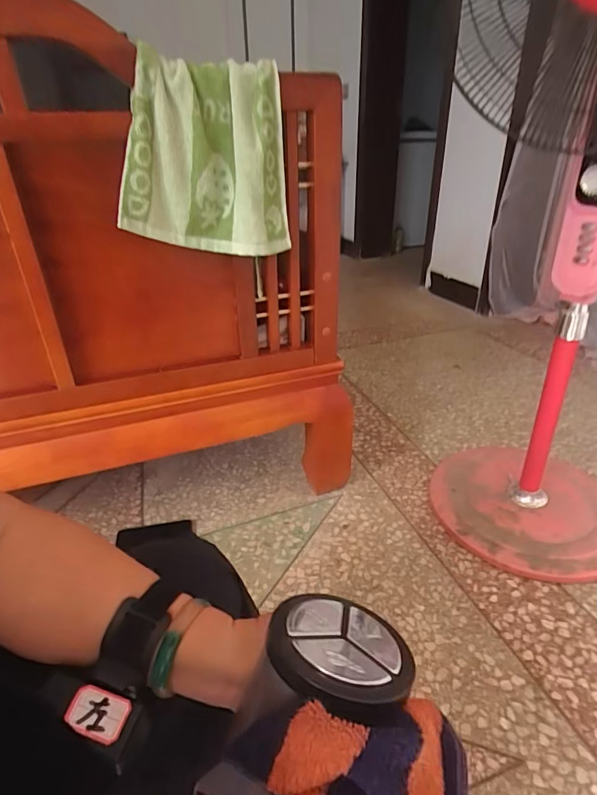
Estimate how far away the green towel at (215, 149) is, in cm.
67.0
